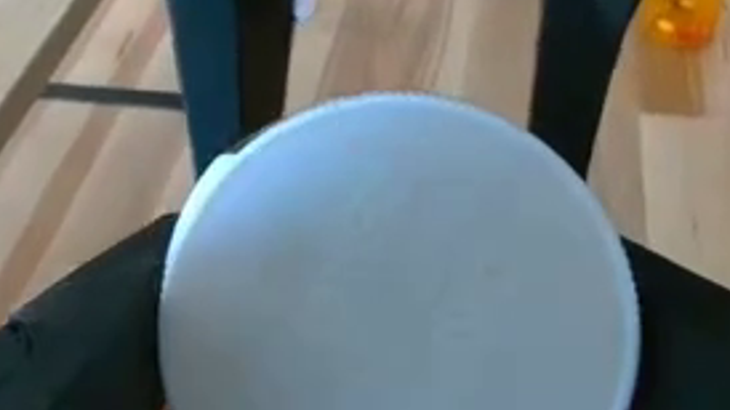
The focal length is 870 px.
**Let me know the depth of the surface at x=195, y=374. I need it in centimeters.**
8.2 cm.

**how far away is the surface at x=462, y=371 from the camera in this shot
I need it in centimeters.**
8.3 cm.

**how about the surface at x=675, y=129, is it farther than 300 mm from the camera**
Yes.

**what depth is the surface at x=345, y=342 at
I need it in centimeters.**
8.2 cm.

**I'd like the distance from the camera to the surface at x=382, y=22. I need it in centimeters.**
49.7 cm.

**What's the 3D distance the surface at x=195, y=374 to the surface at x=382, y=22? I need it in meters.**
0.434 m.

